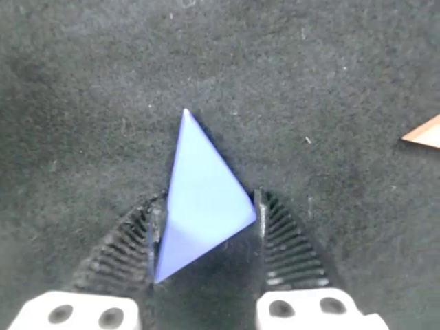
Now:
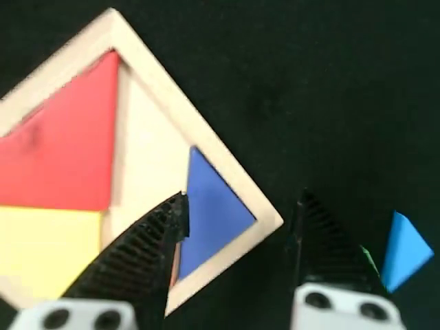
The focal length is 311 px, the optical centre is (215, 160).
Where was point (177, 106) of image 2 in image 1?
out of view
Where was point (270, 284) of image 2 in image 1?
out of view
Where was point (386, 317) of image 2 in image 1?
on the gripper
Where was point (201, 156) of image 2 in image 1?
out of view
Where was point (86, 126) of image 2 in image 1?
out of view
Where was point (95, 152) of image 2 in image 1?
out of view
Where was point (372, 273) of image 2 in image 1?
on the gripper
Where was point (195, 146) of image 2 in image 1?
out of view
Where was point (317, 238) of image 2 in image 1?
on the gripper
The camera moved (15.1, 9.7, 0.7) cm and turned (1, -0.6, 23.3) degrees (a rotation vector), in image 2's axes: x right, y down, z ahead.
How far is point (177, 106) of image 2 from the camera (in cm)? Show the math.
Match in image 1: out of view, so can't triangulate
Estimated depth ≈ 14.5 cm
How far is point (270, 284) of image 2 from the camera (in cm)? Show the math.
Match in image 1: out of view, so can't triangulate
Estimated depth ≈ 17.6 cm
